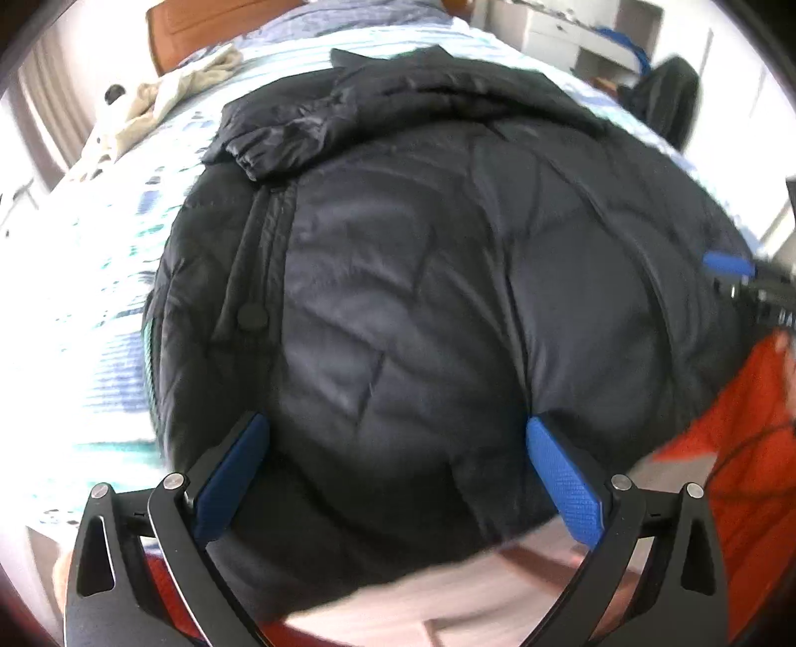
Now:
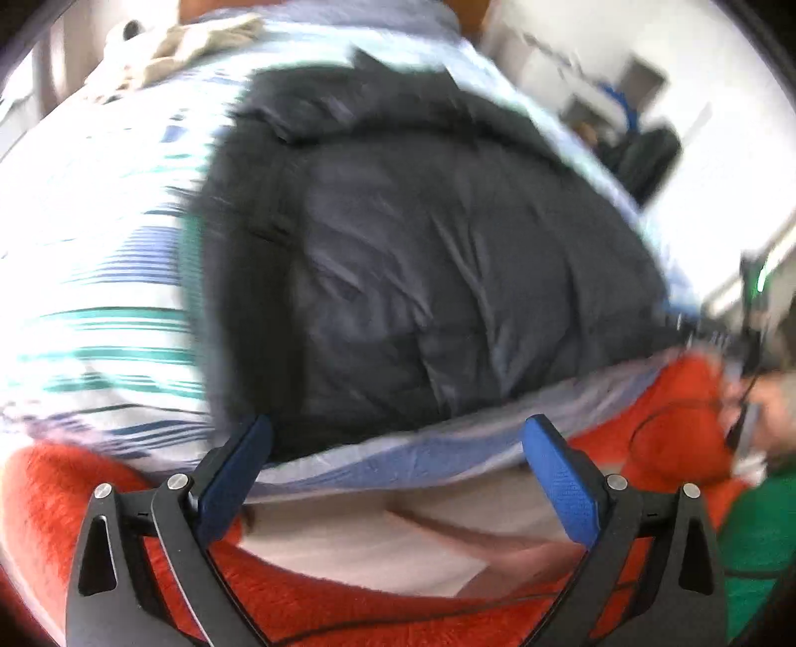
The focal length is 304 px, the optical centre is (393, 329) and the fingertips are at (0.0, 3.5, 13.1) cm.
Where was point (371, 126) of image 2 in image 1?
[356, 137]
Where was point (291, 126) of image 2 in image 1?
[257, 162]
